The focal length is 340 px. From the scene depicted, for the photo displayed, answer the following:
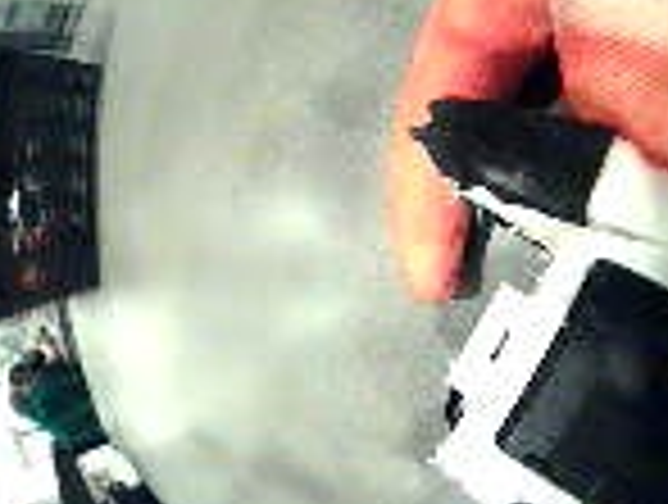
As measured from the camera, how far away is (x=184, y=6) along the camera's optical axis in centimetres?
18.0

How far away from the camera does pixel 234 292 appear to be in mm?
147

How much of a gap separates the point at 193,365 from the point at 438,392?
0.15m

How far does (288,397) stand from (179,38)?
0.20m

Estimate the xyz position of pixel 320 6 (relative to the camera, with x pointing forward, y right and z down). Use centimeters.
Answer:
(10.3, -1.0, -8.1)

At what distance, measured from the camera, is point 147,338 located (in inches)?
9.66

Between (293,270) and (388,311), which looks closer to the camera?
(388,311)

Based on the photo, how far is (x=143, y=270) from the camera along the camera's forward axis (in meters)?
0.23

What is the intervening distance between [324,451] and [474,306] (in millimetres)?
87

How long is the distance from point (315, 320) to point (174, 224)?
112mm

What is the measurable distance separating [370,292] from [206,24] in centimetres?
16.0

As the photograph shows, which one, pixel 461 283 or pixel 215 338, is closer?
pixel 461 283

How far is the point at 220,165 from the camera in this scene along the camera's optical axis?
146 millimetres

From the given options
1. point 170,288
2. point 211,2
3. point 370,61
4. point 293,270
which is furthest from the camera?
point 170,288

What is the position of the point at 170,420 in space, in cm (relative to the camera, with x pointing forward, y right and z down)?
(24.6, -13.4, 12.4)

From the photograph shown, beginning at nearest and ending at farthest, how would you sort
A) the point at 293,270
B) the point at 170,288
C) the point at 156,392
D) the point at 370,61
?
1. the point at 370,61
2. the point at 293,270
3. the point at 170,288
4. the point at 156,392

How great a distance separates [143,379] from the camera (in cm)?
27.8

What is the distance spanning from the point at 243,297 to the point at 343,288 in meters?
0.06

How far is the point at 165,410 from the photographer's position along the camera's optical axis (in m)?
0.25

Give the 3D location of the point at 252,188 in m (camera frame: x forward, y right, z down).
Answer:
(0.131, -0.031, -0.023)

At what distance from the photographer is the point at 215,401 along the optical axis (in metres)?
0.18

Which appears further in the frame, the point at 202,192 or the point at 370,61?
the point at 202,192

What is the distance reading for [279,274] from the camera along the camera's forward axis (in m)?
0.12
